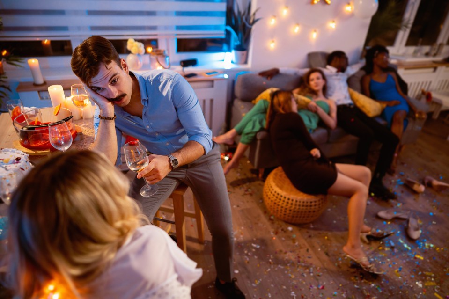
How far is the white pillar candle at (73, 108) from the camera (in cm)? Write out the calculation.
Opposite edges: (67, 96), (79, 119)
True span across the view ≈ 15.0 cm
Span in pixels = √((79 − 67)² + (119 − 96)²) = 26 px
Focal length ≈ 270 px
Depth = focal length × true span / span in pixels = 270 × 15.0 / 26 = 155.8 cm
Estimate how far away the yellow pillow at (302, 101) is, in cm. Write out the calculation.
Opposite edges: (295, 101), (311, 101)
True span across the view ≈ 15.8 cm
Span in pixels = 311 − 295 = 16 px
Depth = focal length × true span / span in pixels = 270 × 15.8 / 16 = 266.6 cm
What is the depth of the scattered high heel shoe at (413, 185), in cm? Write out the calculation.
Opposite edges: (404, 181), (424, 190)
True span across the view ≈ 20.7 cm
Span in pixels = √((424 − 404)² + (190 − 181)²) = 22 px
Depth = focal length × true span / span in pixels = 270 × 20.7 / 22 = 254.0 cm
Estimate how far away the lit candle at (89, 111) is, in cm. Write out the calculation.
Opposite edges: (89, 101), (89, 118)
True span across the view ≈ 10.7 cm
Span in pixels = 118 − 101 = 17 px
Depth = focal length × true span / span in pixels = 270 × 10.7 / 17 = 169.9 cm
